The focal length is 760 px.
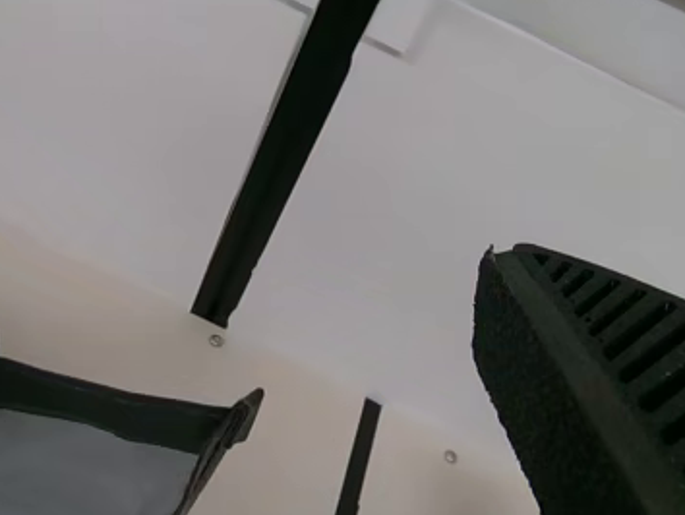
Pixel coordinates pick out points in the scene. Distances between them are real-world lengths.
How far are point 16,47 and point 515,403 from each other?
0.61 metres

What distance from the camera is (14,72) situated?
0.62 meters

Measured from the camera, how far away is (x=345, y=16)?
0.52 meters

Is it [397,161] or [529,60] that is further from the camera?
[397,161]

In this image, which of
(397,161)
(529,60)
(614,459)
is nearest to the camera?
(614,459)

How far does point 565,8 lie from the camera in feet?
2.13

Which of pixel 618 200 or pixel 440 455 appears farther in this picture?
pixel 440 455

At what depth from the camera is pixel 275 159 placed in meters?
0.61

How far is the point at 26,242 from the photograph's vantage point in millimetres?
728

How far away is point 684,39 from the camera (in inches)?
25.38

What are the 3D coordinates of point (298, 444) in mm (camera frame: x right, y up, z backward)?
(-41, -171, -707)

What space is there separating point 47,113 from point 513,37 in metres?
0.39

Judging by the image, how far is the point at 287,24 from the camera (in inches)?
21.06

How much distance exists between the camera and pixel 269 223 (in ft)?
2.15

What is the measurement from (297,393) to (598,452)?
677mm

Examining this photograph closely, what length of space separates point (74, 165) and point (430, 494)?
1.472 feet

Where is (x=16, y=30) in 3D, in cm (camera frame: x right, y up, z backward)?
(-26.6, 18.6, -59.0)

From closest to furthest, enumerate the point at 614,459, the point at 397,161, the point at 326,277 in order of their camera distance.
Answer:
the point at 614,459 < the point at 397,161 < the point at 326,277

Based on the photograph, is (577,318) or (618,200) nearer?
(577,318)

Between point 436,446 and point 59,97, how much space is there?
48.5cm

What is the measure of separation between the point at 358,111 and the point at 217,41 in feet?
0.39

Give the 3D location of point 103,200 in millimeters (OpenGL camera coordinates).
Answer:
(-222, 53, -688)

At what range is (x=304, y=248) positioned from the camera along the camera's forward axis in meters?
0.67
